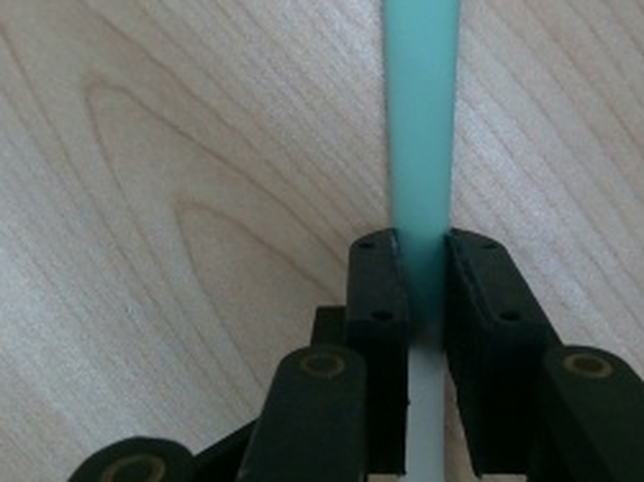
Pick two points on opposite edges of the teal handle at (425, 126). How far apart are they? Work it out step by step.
Real size ≈ 1.2 cm
Edge pixels: (388, 126), (452, 126)
Size in pixels = 452 - 388 = 64 px
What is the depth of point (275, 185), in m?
0.107
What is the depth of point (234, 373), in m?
0.111
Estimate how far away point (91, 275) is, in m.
0.108
